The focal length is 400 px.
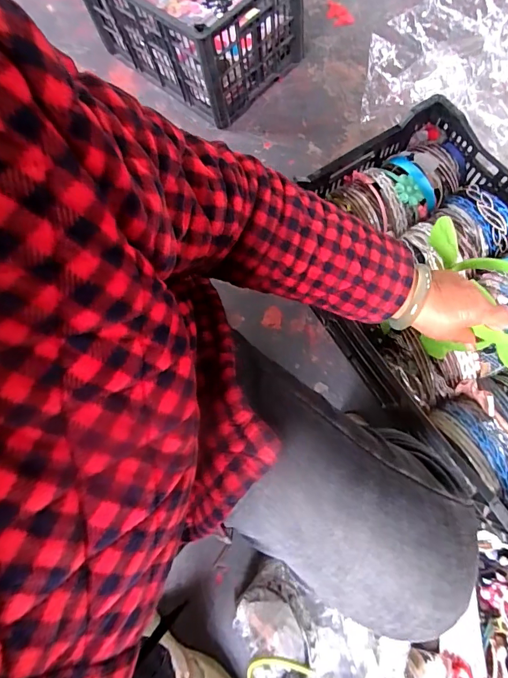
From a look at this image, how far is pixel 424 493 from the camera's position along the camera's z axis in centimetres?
32.3

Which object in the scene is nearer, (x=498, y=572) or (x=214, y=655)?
(x=498, y=572)

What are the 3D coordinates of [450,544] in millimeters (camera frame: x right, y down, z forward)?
(141, 138, 307)

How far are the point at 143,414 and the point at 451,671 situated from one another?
2.410 ft

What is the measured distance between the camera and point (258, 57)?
34.37 inches

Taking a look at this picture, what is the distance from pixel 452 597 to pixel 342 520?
0.084 meters

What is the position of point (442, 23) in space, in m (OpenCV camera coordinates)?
(0.543, -0.902, 0.943)

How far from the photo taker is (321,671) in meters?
0.654

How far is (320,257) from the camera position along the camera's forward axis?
0.356 meters

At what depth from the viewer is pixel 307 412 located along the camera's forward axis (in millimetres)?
360

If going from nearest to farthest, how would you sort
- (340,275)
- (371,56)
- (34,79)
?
(34,79) < (340,275) < (371,56)

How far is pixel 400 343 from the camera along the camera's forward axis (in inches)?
25.84

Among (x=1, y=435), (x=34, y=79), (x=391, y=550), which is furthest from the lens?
(x=391, y=550)

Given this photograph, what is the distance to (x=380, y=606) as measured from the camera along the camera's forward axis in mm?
311

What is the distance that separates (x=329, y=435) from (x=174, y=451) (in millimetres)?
150

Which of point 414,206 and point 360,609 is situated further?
point 414,206

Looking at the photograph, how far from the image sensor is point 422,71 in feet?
2.456

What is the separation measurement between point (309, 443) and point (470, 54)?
0.875 meters

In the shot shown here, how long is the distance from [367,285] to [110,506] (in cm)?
27.3

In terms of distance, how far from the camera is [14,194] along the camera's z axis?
0.134 m

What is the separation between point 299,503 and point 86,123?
29.7 centimetres

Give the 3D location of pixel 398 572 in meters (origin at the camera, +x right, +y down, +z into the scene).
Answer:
(0.101, 0.151, 0.302)

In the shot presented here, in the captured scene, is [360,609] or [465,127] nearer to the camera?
[360,609]
